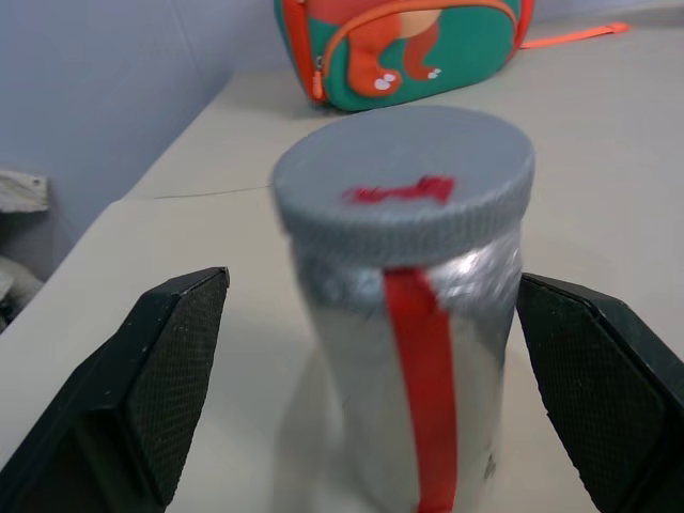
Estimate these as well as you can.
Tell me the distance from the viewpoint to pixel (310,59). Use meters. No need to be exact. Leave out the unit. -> 0.40
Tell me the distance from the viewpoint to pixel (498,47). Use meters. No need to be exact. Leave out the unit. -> 0.40
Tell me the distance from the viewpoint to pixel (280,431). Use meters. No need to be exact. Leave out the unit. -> 0.14
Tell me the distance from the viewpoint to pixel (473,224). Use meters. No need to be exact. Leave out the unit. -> 0.06
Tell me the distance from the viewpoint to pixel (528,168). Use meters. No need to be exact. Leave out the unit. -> 0.08
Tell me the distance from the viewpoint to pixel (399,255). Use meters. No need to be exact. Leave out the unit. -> 0.07
